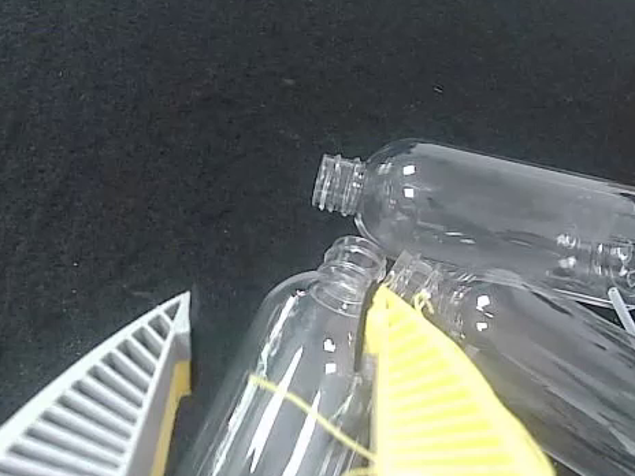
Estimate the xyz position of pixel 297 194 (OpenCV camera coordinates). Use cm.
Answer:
(-0.7, -1.6, 23.0)

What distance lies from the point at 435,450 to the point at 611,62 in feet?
0.955

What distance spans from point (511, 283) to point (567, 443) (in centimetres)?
4.6

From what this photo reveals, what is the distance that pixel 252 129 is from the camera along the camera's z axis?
244 mm

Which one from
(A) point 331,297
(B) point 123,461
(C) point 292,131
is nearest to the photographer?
(B) point 123,461

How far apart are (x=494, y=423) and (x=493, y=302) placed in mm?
91

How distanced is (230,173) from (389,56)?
103mm

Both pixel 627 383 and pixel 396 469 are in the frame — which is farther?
pixel 627 383

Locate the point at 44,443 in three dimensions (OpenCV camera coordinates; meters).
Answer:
(-0.040, 0.030, 0.089)

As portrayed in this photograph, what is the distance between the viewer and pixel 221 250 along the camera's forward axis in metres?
0.211

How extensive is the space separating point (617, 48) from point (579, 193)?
16.4 centimetres

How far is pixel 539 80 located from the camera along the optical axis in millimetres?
304

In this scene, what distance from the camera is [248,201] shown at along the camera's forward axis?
224 millimetres

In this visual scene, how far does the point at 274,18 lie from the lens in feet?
0.931

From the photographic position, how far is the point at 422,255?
0.650ft

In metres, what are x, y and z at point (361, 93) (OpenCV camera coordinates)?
(0.019, -0.062, 0.267)

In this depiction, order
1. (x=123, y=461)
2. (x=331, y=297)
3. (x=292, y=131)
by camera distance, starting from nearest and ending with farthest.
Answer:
(x=123, y=461) → (x=331, y=297) → (x=292, y=131)

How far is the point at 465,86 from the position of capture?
28.5 centimetres

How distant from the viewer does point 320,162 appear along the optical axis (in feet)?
0.790

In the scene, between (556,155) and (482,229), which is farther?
(556,155)

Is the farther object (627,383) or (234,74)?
(234,74)

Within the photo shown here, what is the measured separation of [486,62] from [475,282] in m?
0.149

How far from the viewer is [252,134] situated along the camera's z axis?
24.2 cm
